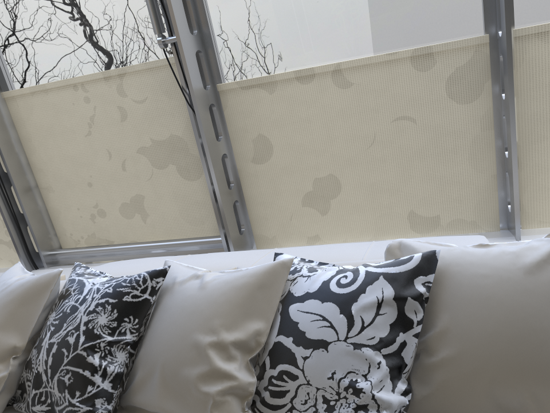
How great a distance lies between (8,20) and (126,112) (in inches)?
37.1

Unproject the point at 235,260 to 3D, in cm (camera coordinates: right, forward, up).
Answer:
(-17, 217, -23)

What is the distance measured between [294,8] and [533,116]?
4.38 ft

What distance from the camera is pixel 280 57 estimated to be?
280 centimetres

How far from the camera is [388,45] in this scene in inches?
104

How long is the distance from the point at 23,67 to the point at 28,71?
42mm

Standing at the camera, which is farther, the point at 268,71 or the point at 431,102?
the point at 268,71

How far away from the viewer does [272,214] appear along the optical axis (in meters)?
3.10

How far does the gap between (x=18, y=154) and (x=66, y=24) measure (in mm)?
934

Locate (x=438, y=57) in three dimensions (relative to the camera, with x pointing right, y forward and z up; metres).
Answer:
(0.81, 2.53, 0.74)

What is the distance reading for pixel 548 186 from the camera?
2.63m

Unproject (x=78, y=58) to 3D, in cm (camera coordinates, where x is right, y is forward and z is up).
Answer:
(-121, 311, 91)

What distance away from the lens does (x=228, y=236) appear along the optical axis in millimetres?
2952

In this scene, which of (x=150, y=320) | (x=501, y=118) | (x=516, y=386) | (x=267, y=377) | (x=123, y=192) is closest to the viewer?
(x=516, y=386)

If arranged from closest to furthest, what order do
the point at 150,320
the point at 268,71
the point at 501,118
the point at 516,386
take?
1. the point at 516,386
2. the point at 150,320
3. the point at 501,118
4. the point at 268,71

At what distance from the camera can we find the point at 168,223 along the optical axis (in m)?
3.33

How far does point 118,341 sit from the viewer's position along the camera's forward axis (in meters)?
1.61

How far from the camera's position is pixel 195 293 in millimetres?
1591

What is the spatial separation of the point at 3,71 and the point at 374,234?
2563 mm

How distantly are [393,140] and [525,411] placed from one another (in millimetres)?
1708

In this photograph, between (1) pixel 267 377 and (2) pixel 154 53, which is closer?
(1) pixel 267 377

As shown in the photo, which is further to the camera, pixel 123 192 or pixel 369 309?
pixel 123 192

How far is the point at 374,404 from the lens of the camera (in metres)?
1.26
